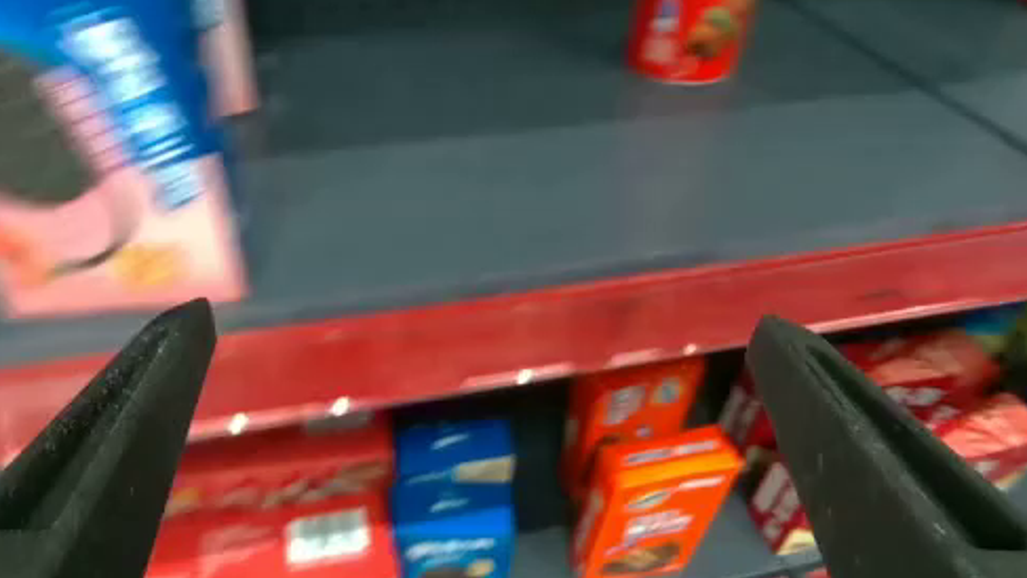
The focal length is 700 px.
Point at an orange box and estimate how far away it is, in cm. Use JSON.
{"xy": [667, 475], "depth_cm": 54.0}
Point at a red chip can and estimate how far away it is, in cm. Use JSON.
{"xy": [690, 24], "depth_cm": 41.1}
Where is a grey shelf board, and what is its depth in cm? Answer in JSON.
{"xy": [471, 163], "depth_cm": 37.6}
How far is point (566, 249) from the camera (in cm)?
32.2
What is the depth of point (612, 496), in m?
0.546
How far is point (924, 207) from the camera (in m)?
0.345
